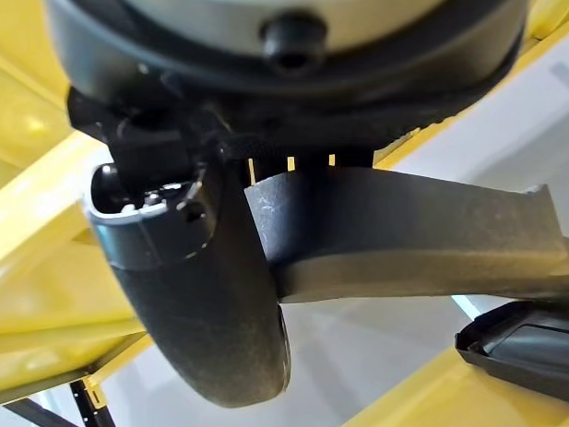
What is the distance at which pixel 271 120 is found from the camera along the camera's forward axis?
6.4 centimetres

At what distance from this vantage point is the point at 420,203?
109mm

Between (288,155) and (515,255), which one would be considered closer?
(288,155)

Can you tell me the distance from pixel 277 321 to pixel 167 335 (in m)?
0.033

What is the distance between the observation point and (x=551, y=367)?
23.2 cm

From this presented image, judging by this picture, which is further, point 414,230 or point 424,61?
point 414,230

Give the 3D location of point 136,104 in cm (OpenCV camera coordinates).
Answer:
(-3.2, -2.3, 6.1)

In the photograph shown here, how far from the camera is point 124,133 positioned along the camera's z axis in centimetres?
6.2

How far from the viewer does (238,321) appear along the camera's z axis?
3.03 inches

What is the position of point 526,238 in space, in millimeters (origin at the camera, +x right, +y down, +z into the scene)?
(106, 11, 123)

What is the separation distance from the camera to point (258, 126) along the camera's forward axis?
0.213 feet

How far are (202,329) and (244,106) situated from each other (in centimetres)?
5.8

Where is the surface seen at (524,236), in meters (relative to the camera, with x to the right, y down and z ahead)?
(0.105, 0.010, 0.123)

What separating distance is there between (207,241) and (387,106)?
0.049 m

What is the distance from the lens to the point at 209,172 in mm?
65

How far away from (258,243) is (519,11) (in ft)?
0.247

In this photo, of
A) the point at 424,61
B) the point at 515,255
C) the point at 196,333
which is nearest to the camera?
the point at 424,61

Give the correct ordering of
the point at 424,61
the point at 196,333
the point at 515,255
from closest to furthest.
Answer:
the point at 424,61
the point at 196,333
the point at 515,255

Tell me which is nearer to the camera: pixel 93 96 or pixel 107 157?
pixel 93 96

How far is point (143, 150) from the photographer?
63 mm

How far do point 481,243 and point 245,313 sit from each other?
9.8 centimetres

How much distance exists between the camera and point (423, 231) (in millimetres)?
104

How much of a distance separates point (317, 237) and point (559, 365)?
27.8cm
